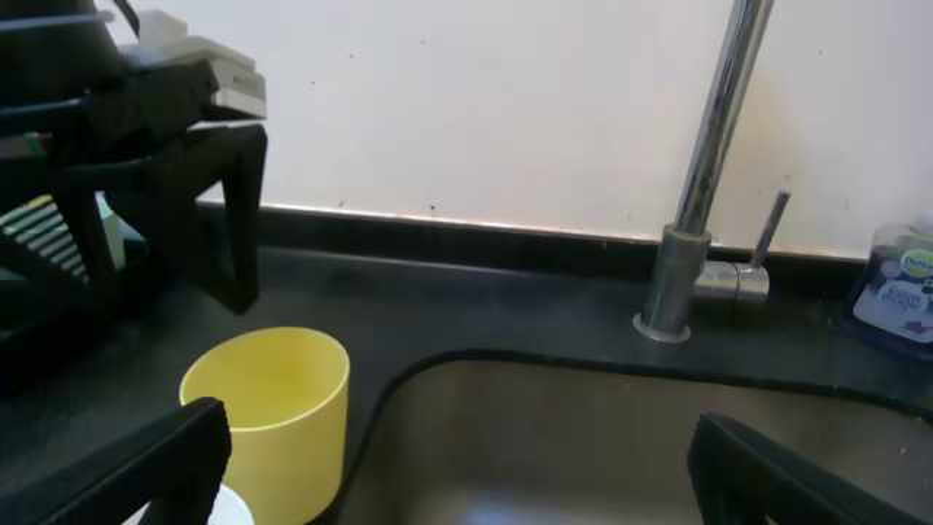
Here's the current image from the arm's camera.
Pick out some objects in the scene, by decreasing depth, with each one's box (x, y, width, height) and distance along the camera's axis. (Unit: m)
1. soap bottle: [841, 210, 92, 153]; 0.396 m
2. silver faucet: [633, 0, 157, 343]; 0.369 m
3. metal sink: [338, 362, 595, 163]; 0.302 m
4. yellow cup: [179, 328, 171, 197]; 0.268 m

